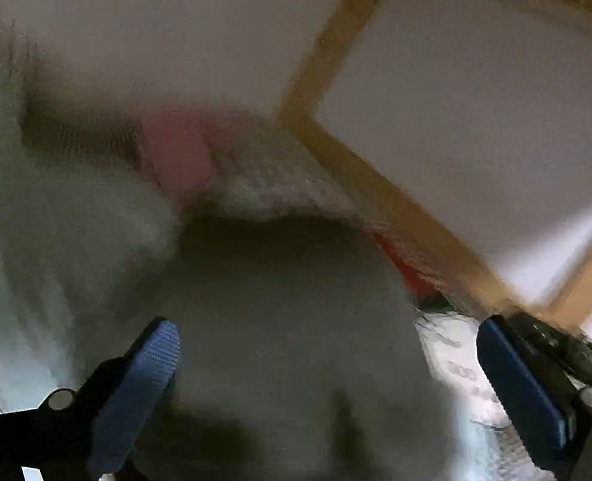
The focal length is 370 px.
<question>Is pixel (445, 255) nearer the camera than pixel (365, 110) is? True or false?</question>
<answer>True</answer>
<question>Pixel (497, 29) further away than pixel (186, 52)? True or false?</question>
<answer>False</answer>
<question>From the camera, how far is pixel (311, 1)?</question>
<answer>Approximately 113.5 cm.</answer>
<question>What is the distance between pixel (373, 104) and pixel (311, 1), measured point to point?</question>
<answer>Around 53.6 cm, point to point.</answer>
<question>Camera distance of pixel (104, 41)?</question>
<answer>Approximately 87.5 cm.</answer>
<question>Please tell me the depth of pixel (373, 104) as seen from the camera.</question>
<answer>98.9 cm or so.</answer>
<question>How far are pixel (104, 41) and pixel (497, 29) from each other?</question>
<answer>112.1 cm</answer>
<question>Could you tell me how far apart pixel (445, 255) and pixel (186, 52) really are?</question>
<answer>Estimated: 99.6 cm.</answer>
